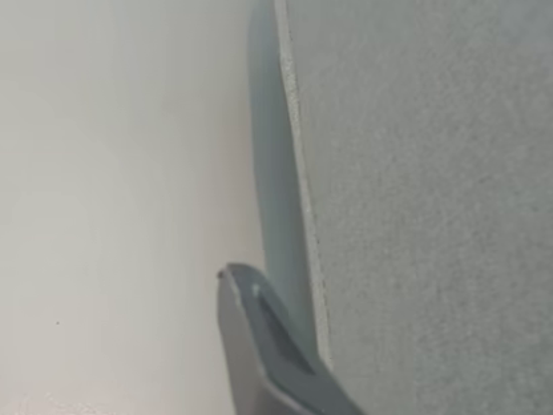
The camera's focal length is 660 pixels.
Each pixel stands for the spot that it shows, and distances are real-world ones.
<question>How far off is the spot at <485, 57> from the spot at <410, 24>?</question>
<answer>roughly 4.0 centimetres</answer>
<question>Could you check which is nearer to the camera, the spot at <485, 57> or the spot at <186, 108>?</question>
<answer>the spot at <485, 57></answer>
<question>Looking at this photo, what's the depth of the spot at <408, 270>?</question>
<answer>roughly 20.2 centimetres</answer>
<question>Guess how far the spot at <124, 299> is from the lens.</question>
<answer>roughly 36.3 centimetres</answer>
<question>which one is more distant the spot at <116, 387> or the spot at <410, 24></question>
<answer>the spot at <116, 387></answer>
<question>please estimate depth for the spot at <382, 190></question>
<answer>roughly 21.8 centimetres</answer>
